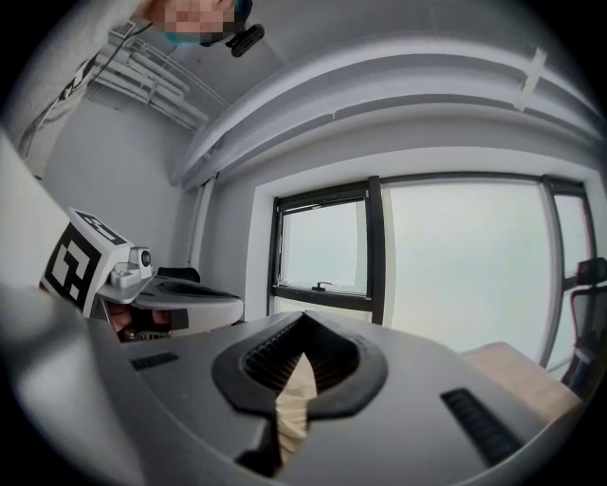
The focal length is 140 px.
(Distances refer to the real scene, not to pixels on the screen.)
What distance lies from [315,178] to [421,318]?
125.7cm

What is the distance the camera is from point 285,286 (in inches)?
50.02

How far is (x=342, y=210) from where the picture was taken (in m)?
1.125

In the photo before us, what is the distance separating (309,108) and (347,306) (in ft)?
4.162

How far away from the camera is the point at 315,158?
0.905m

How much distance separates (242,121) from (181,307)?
1.389m

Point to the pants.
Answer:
[292, 403]

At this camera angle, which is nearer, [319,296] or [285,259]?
[319,296]

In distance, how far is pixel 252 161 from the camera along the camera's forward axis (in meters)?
1.173

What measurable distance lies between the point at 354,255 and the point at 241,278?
920mm

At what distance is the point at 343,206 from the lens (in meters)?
1.124

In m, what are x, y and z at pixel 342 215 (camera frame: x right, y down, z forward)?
(0.320, -0.200, 1.124)

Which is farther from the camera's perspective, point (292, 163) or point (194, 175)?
point (194, 175)

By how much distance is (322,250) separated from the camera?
118.4 centimetres

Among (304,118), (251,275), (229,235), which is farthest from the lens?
(229,235)

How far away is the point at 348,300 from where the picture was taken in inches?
37.31

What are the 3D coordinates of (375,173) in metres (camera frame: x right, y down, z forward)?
(0.507, -0.477, 0.895)

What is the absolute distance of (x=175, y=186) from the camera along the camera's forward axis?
140.3 centimetres
